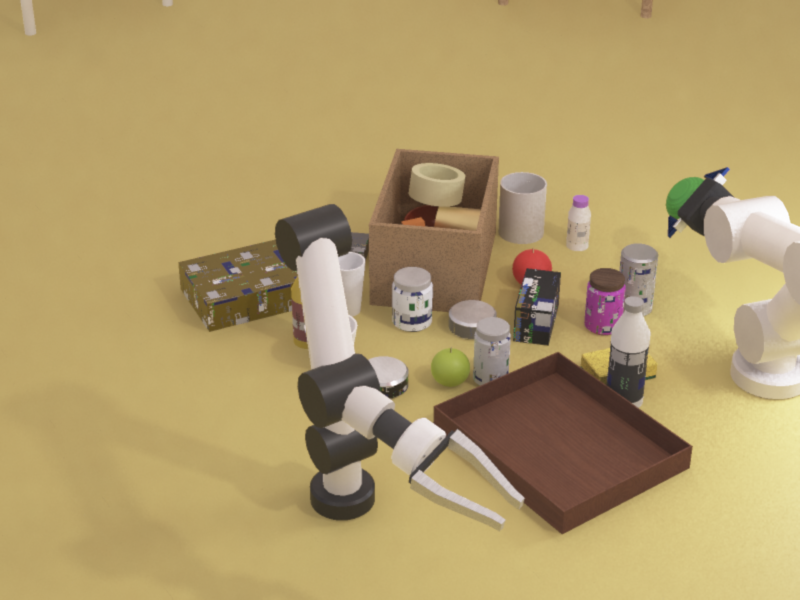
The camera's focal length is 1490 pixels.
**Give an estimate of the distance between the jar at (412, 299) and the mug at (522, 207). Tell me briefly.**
Somewhere around 1.3 feet.

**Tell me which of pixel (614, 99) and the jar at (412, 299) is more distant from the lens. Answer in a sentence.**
Pixel (614, 99) is more distant.

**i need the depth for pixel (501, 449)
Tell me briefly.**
About 7.8 feet from the camera.

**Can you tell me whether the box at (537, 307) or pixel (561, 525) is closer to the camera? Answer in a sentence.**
The nearer one is pixel (561, 525).

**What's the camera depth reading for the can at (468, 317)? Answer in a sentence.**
Its depth is about 8.6 feet.

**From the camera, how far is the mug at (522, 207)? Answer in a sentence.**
The camera is 9.4 feet from the mug at (522, 207).

